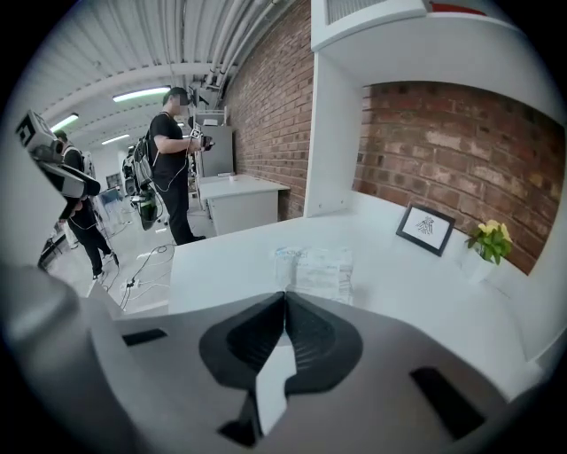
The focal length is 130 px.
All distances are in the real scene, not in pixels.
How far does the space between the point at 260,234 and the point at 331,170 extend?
0.30m

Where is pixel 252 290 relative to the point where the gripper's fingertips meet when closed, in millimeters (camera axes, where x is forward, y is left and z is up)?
(73, 42, -40)

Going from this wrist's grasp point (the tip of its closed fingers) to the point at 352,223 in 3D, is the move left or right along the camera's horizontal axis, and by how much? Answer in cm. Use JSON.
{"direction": "right", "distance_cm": 21.9}

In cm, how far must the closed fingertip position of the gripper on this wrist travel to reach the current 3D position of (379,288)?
18.8

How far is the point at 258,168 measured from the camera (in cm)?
138.2

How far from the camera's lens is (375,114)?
37.8cm

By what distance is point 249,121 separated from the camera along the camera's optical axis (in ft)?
4.42

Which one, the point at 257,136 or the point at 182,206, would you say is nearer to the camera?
the point at 182,206

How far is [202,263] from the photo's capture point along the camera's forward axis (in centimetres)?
21.5

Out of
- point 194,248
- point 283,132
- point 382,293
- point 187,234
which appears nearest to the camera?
point 382,293

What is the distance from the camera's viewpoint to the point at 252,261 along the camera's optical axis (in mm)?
236

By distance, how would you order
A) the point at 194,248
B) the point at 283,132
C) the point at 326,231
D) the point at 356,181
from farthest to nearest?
the point at 283,132 > the point at 356,181 > the point at 326,231 > the point at 194,248

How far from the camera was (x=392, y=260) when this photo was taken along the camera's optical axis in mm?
249

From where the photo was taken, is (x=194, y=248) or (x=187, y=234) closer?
(x=194, y=248)

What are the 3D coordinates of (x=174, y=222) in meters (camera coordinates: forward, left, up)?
(1.035, 1.031, 0.037)

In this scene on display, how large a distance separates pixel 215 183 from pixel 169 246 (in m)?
1.14

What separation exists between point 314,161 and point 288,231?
20.8cm

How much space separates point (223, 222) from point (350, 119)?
0.85 meters

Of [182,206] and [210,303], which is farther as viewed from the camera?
[182,206]

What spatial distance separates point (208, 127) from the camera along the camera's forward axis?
1563 millimetres

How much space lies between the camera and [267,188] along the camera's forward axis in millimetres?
910

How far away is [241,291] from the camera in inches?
6.96

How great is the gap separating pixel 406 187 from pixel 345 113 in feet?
1.08

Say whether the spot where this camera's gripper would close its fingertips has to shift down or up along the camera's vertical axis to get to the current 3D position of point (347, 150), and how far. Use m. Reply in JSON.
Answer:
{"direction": "up", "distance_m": 0.316}

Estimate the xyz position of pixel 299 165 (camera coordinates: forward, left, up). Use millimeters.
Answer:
(840, -85, 402)

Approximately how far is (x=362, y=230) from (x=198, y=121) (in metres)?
3.00

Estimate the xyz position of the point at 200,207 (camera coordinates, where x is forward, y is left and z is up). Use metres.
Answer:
(2.568, 1.826, 0.388)
